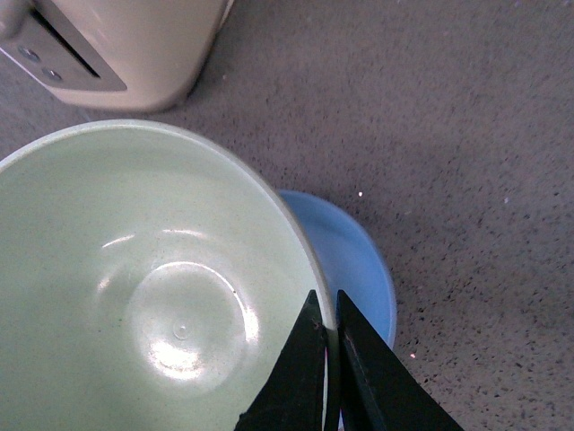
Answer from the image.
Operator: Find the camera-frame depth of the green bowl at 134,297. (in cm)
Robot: approximately 14.5 cm
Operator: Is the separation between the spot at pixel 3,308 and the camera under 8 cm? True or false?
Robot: false
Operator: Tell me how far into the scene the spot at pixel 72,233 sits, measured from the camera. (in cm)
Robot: approximately 13.6 cm
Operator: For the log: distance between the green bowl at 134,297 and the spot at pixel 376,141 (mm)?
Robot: approximately 190 mm
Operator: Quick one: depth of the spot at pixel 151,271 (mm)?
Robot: approximately 146 mm
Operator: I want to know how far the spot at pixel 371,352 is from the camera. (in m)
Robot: approximately 0.075 m
